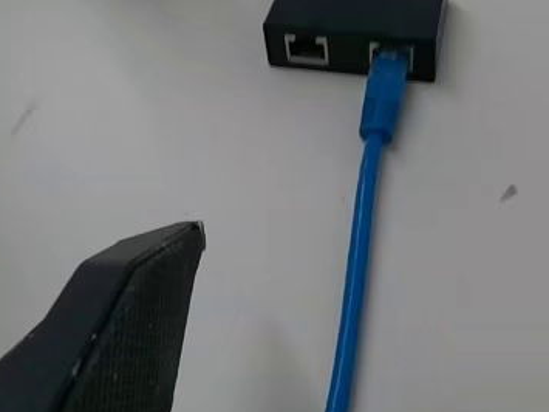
Input: Is pixel x=395, y=101 more remote from the camera than pixel x=218, y=58?
[A] No
[B] Yes
Output: [A] No
Input: Could you estimate how far pixel x=33, y=112 is from the camera?
[A] 202 mm
[B] 593 mm
[C] 346 mm
[D] 118 mm
Output: [A] 202 mm
Input: Which has the larger distance to the camera, pixel x=293, y=290 or pixel x=396, y=76?
[A] pixel x=396, y=76
[B] pixel x=293, y=290
Output: [A] pixel x=396, y=76
Input: What depth would a depth sensor at the camera report for pixel x=269, y=310?
[A] 147 mm
[B] 101 mm
[C] 70 mm
Output: [A] 147 mm
Input: What's the z-distance of pixel x=164, y=45 from the camera?
[A] 370 mm
[B] 212 mm
[C] 645 mm
[D] 1124 mm
Output: [B] 212 mm
Input: From pixel x=218, y=58, how far is pixel x=33, y=112?
[A] 61 mm
[B] 24 mm
[C] 38 mm
Output: [A] 61 mm
Input: how far pixel x=395, y=101 from pixel x=396, y=76
Output: 9 mm
